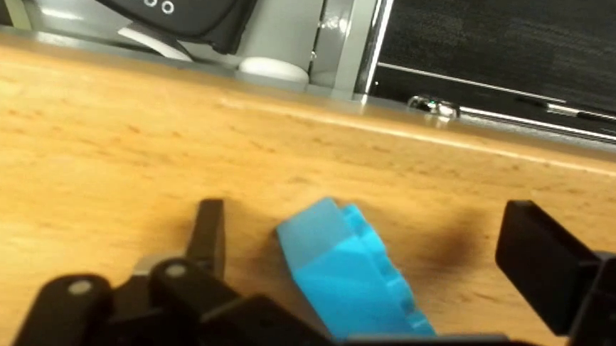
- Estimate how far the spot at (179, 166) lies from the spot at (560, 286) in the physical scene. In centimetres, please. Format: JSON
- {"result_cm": 10.8}
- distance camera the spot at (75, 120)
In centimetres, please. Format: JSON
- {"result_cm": 14.4}
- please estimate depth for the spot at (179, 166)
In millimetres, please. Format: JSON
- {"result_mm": 154}
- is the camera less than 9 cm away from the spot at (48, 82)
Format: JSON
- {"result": false}
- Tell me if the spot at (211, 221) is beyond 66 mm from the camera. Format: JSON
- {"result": true}
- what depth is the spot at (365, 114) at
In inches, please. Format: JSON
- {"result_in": 6.4}
